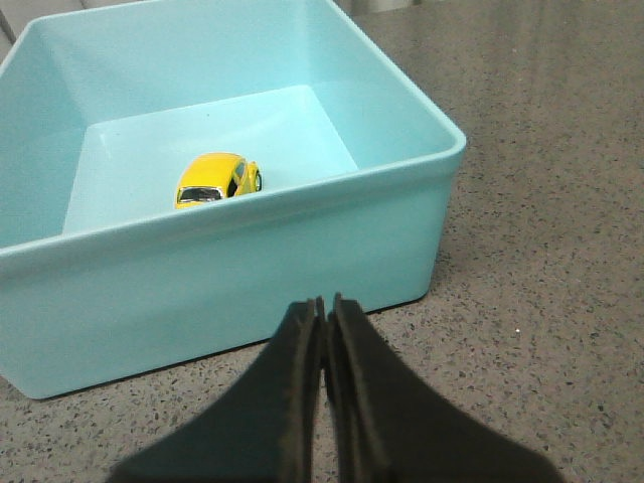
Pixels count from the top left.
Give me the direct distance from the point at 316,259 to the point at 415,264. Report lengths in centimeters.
Just about 5.5 centimeters.
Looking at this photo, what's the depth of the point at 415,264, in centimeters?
Around 25.3 centimeters.
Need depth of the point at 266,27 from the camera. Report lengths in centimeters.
The depth is 45.8 centimeters.
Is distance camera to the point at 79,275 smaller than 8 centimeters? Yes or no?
No
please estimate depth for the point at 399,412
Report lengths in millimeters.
It's 71 millimeters away.
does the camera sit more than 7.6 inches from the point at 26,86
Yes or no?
Yes
